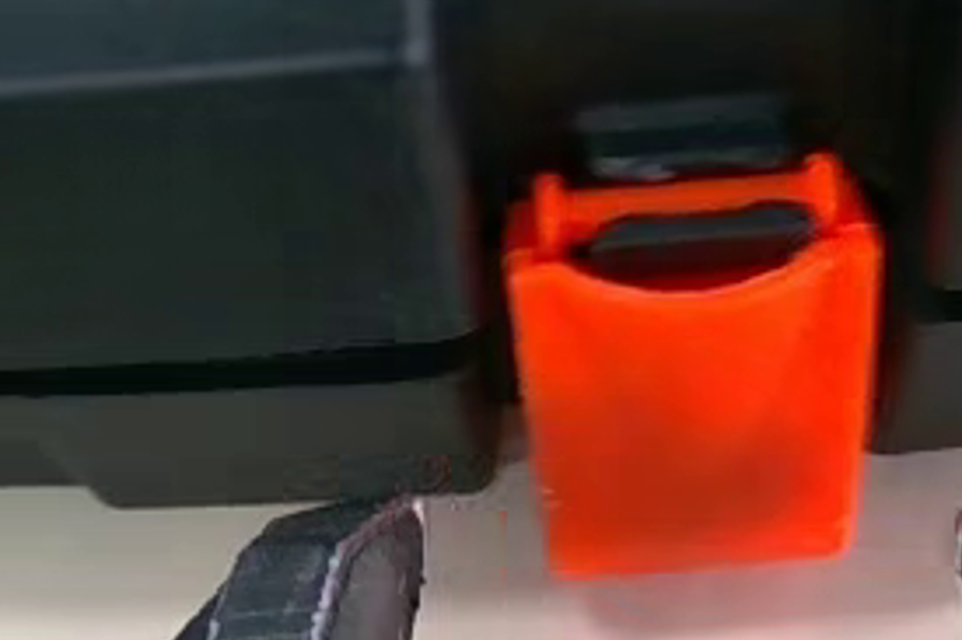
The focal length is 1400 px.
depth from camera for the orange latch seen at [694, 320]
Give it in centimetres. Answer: 9.6 centimetres
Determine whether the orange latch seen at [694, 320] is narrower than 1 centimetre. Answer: no
